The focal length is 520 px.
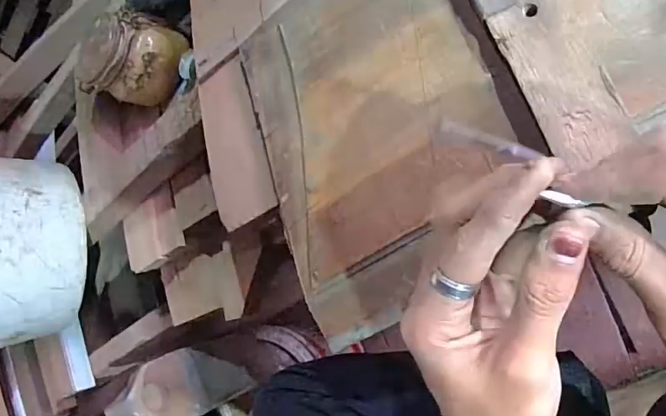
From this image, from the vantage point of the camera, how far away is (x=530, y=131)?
0.28 m

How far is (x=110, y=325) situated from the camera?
4.740 ft

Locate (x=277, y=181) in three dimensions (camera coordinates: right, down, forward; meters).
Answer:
(-0.045, -0.022, 0.419)

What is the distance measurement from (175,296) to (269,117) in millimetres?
421

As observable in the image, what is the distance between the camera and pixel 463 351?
0.677ft

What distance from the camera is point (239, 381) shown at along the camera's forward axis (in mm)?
828

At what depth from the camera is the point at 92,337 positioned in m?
1.53

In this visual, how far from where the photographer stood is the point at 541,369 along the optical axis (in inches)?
7.52

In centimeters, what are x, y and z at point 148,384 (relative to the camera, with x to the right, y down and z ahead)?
(-31.0, 26.0, 76.3)

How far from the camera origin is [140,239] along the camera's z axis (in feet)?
2.32

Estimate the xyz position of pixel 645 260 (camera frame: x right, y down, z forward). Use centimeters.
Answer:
(12.1, 1.7, 17.6)

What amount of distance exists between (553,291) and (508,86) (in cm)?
15.3

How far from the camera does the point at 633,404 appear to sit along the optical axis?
384 mm

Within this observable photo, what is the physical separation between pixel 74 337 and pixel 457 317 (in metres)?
0.99

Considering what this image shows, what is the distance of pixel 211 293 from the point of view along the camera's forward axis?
69.9 cm
